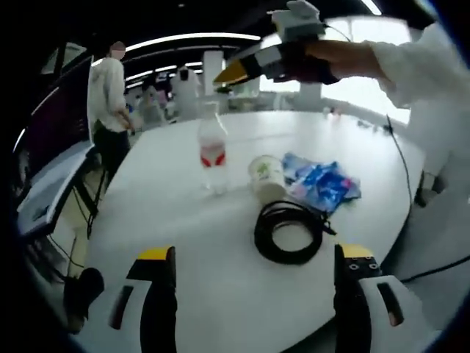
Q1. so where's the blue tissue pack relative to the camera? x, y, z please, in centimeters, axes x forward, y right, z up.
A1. [29.4, 14.3, -0.9]

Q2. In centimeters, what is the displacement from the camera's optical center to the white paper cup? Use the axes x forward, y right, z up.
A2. [28.2, 2.8, 2.1]

